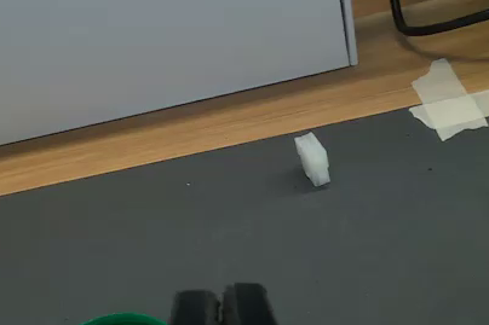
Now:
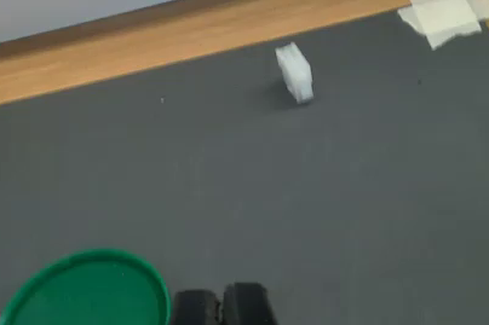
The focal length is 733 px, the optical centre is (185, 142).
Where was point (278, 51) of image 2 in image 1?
[297, 140]
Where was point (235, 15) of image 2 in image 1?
[258, 112]
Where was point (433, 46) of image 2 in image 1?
[443, 138]
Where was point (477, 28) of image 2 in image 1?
[484, 124]
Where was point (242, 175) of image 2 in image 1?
[262, 250]
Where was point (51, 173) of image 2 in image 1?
[81, 248]
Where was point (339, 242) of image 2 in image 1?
[353, 309]
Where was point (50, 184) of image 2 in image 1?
[79, 257]
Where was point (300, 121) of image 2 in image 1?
[318, 202]
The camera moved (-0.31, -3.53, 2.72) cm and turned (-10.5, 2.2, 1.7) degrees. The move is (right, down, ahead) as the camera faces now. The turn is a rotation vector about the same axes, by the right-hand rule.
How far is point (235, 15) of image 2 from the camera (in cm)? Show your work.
In image 1: (258, 112)
Lens distortion: small
Corrected for the turn = (258, 112) rotated by (10.5, -2.2, -1.7) degrees = (228, -27)
Shift in y = -27 - 15 = -42 px
Pixels from centre = -27 - 142 = -169 px
Depth = (focal length × move down - pixels from centre × move ahead) / shift = (733 × (-3.53) - (-169) × 2.72) / (-42) = (-2587.49 - (-459.68)) / (-42) = -2127.81 / (-42) = 50.7 cm
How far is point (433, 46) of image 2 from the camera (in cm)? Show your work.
In image 1: (443, 138)
Lens distortion: small
Corrected for the turn = (443, 138) rotated by (10.5, -2.2, -1.7) degrees = (414, -4)
Shift in y = -4 - 46 = -50 px
Pixels from centre = -4 - 142 = -146 px
Depth = (focal length × move down - pixels from centre × move ahead) / shift = (733 × (-3.53) - (-146) × 2.72) / (-50) = (-2587.49 - (-397.12)) / (-50) = -2190.37 / (-50) = 43.8 cm
